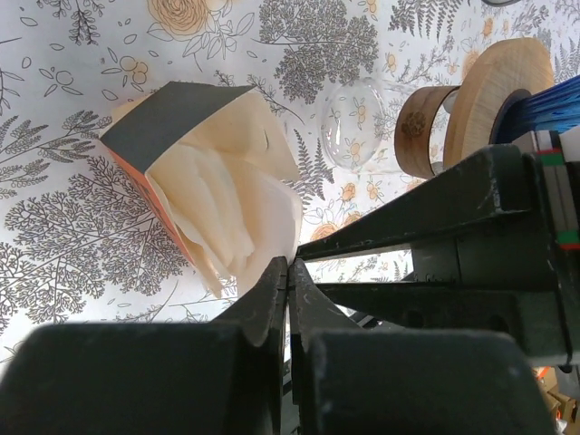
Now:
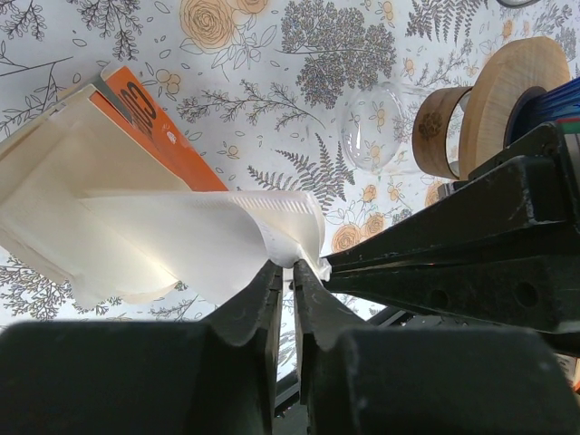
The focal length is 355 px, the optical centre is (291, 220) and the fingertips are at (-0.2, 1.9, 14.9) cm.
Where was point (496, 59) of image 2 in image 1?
[484, 59]
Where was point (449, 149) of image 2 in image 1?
[430, 149]
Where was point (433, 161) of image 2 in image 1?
[415, 163]
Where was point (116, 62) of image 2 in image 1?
[73, 47]
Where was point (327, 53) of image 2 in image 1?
[308, 44]
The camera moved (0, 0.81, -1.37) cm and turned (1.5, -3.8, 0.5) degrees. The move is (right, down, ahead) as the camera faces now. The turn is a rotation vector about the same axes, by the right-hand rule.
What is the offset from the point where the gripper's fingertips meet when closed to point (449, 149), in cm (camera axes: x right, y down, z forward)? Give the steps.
In image 1: (430, 149)
Lens distortion: small, but the point shifts too little to triangulate reliably
Depth by eye ≈ 25.7 cm
Right of the camera ≈ 11.6 cm
Down from the camera ≈ -5.2 cm
Offset = (right, down, depth) - fingertips = (11.6, -5.2, 25.7) - (-0.2, 1.9, 14.9) = (11.8, -7.1, 10.8) cm
Would the fingertips close on that exact spot? no
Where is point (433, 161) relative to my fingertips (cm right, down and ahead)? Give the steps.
In image 1: (415, 163)
Lens distortion: small
Without the rotation = (415, 163) rotated by (-1.5, 3.8, -0.5) degrees = (441, 170)
Parallax in y = 170 - 161 = 9 px, too small to triangulate
Depth by eye ≈ 27.0 cm
Right of the camera = (x - centre x) × depth / focal length = (433 - 291) × 27.0 / 355 = 10.8 cm
Down from the camera = (y - centre y) × depth / focal length = (161 - 220) × 27.0 / 355 = -4.5 cm
Offset = (right, down, depth) - fingertips = (10.8, -4.5, 27.0) - (-0.2, 1.9, 14.9) = (11.0, -6.4, 12.1) cm
Would the fingertips close on that exact spot? no
